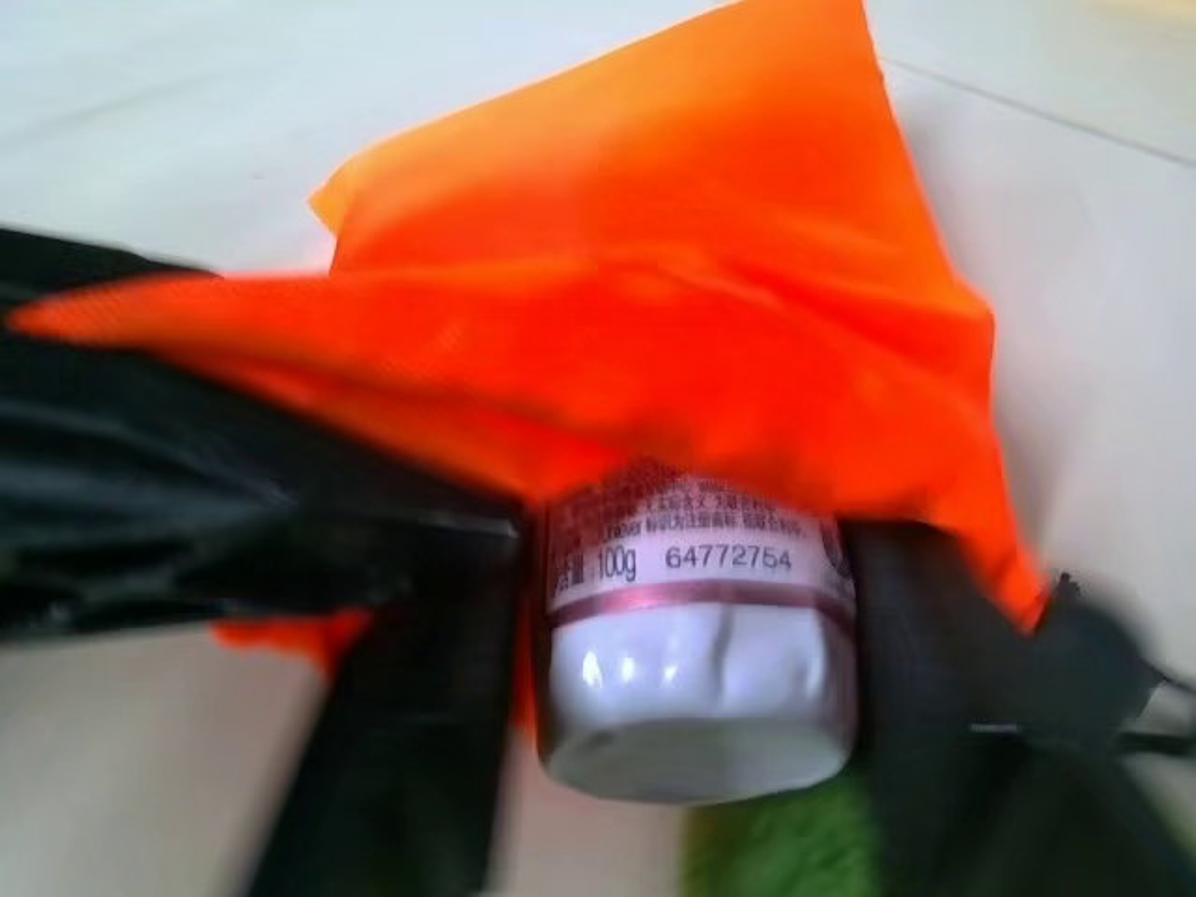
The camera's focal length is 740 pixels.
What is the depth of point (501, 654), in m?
0.065
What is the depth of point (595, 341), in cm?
7.1
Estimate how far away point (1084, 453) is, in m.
0.143
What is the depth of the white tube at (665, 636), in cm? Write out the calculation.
True size ≈ 3.0 cm
Endpoints: (535, 636), (854, 636)
Size in the image = 854 - 535 = 319 px
Distance = focal length · true size / size in the image = 740 · 3.0 / 319 = 7.0 cm
